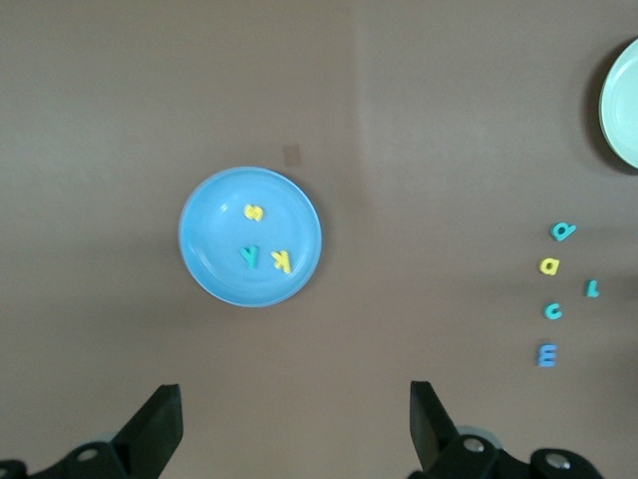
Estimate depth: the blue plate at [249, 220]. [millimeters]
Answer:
In camera coordinates, the blue plate at [249, 220] has a depth of 558 millimeters.
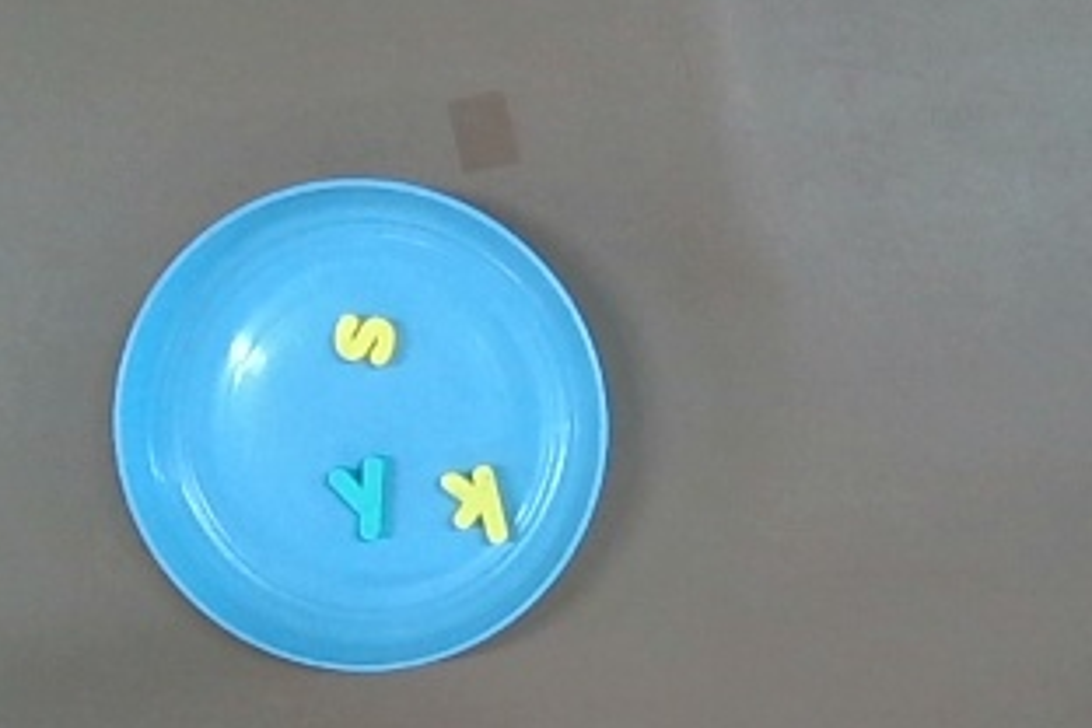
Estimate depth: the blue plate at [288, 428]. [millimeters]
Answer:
In camera coordinates, the blue plate at [288, 428] has a depth of 563 millimeters.
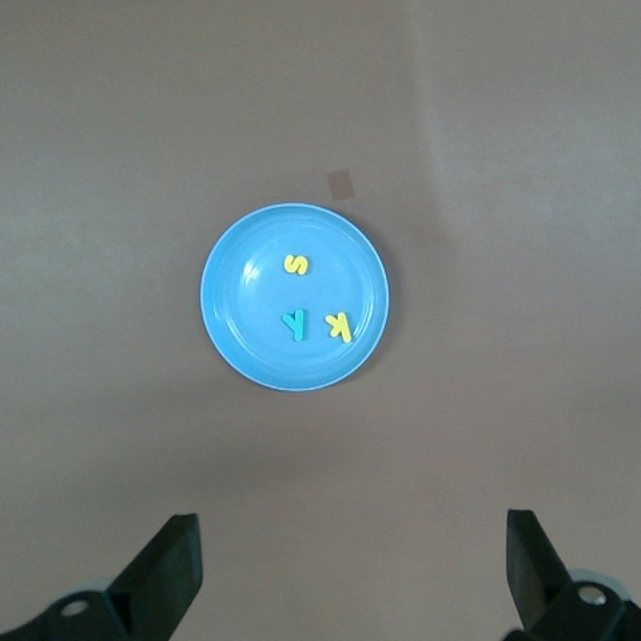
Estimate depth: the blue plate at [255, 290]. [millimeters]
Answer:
In camera coordinates, the blue plate at [255, 290] has a depth of 562 millimeters.
